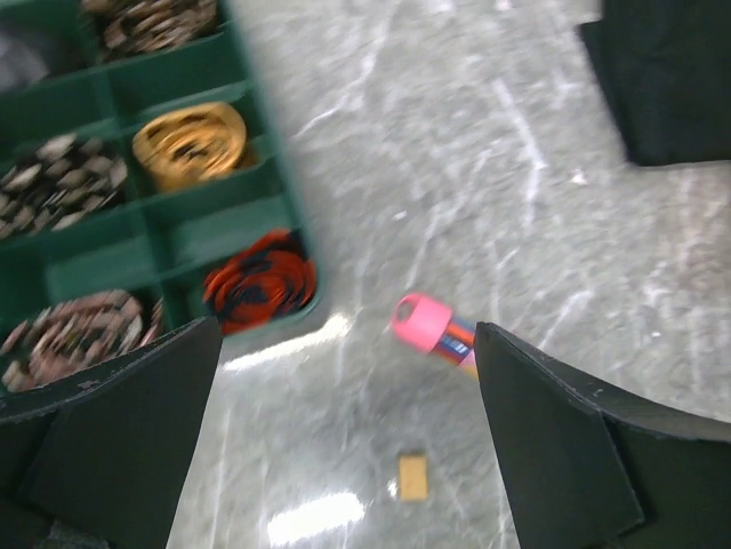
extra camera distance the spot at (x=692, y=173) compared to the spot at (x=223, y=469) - 7 centimetres
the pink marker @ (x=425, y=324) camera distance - 35 centimetres
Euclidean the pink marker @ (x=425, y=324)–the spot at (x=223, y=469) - 20 centimetres
